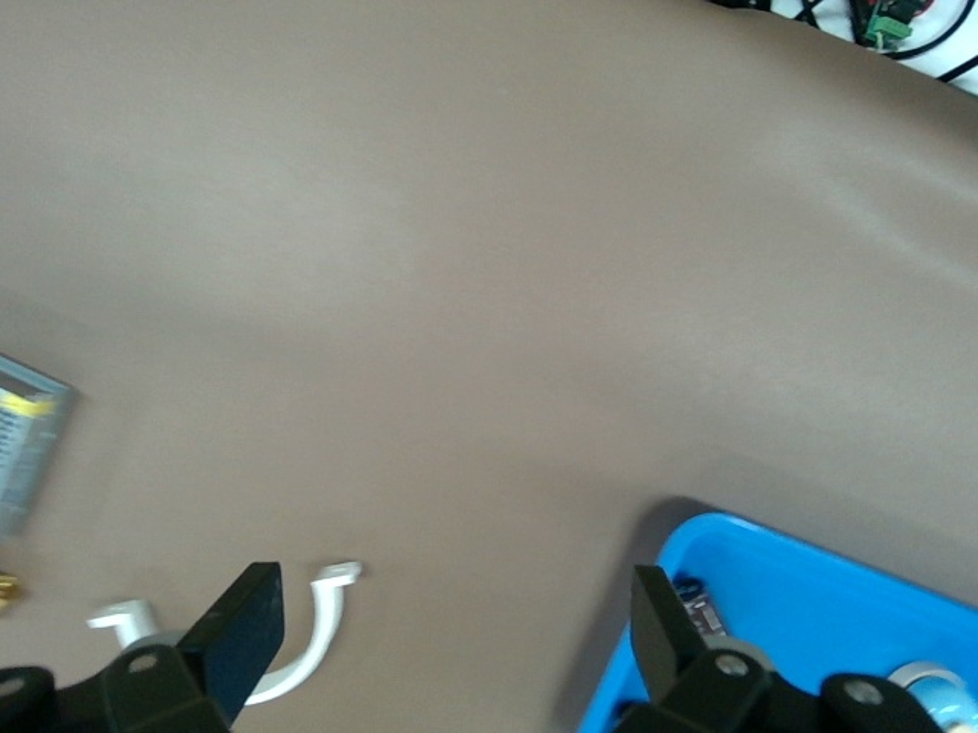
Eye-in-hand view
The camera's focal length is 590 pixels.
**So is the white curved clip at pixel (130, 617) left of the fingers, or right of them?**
left

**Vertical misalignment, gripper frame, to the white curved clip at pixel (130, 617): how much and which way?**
0.147 meters down

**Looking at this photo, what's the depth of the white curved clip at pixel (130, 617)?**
0.444 meters

